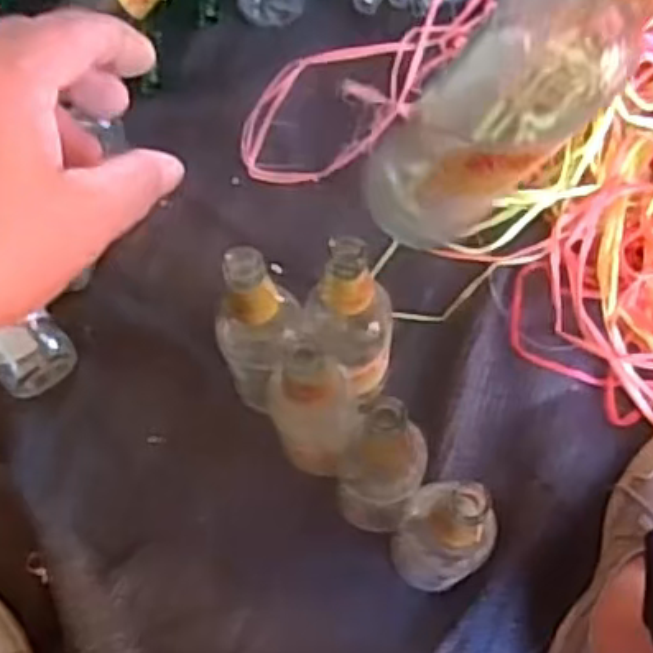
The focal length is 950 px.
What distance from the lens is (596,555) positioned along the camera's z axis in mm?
808

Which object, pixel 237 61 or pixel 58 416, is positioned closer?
pixel 58 416

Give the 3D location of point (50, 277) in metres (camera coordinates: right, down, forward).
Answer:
(-0.093, -0.016, 0.324)

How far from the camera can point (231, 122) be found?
0.97 meters

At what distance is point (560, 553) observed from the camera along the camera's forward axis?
0.81 meters

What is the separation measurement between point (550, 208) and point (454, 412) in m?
0.21

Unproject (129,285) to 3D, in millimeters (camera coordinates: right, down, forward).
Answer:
(-185, -37, 901)

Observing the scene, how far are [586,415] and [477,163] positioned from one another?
0.44m

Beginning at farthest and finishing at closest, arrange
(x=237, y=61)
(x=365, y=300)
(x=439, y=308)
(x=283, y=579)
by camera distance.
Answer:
(x=237, y=61) → (x=439, y=308) → (x=283, y=579) → (x=365, y=300)

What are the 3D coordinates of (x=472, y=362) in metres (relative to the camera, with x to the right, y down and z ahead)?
(0.132, 0.034, 0.859)

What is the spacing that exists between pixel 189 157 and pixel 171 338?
0.19 meters

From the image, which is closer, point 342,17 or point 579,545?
point 579,545

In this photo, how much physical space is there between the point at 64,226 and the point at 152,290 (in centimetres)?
58.3

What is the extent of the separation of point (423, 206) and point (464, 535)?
230 millimetres

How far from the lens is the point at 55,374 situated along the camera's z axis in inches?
33.80

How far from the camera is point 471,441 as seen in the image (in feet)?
2.76

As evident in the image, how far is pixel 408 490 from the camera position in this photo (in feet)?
2.27

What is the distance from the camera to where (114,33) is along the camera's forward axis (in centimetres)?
35.8

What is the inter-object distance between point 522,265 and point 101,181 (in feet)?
2.01

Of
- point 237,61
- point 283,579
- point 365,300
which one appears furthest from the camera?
point 237,61

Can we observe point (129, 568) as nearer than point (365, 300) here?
No

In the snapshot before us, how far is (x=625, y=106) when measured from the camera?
87.8 cm

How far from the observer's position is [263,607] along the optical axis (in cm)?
79.6
